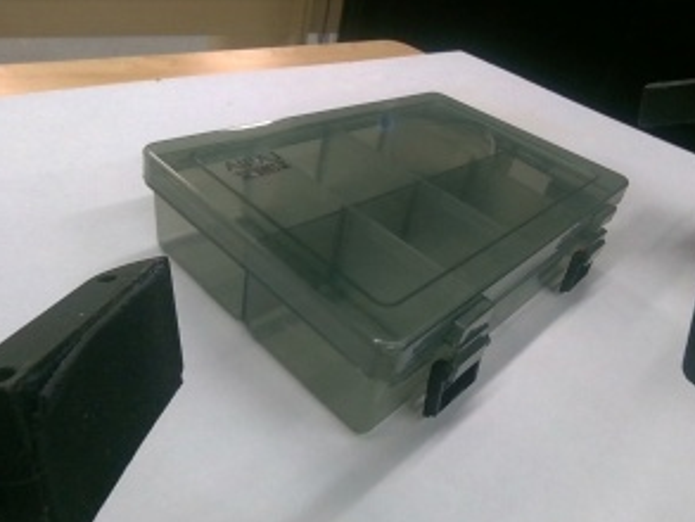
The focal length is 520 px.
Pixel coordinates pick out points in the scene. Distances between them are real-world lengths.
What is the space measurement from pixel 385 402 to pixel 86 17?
60.95 inches

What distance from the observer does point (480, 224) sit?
8.28 inches

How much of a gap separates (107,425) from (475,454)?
0.443ft

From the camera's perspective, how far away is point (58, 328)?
0.219 feet

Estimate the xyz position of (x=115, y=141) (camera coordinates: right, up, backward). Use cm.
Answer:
(-12.9, 6.7, -29.4)

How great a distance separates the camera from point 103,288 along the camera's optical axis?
7.8cm

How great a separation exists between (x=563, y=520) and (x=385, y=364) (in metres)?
0.080

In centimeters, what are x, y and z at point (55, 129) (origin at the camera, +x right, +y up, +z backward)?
(-16.0, 7.2, -29.2)

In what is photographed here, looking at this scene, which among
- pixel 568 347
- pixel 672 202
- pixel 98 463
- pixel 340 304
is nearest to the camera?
pixel 98 463

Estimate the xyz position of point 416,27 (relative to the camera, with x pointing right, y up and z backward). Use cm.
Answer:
(17.7, 59.5, -130.6)

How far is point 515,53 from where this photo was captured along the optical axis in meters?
1.089

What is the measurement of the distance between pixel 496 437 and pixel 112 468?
142mm

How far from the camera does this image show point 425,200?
0.227m

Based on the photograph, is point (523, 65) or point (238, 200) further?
point (523, 65)

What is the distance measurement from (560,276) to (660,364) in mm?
60

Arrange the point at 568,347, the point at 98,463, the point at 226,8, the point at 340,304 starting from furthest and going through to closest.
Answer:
the point at 226,8 > the point at 568,347 > the point at 340,304 > the point at 98,463

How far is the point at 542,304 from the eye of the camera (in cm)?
24.7

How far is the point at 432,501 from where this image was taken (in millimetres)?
157

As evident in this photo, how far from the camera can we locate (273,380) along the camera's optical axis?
0.183 meters

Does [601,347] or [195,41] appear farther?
[195,41]

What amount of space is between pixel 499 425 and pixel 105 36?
1584 millimetres

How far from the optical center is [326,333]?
0.509ft

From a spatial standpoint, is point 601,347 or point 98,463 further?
point 601,347
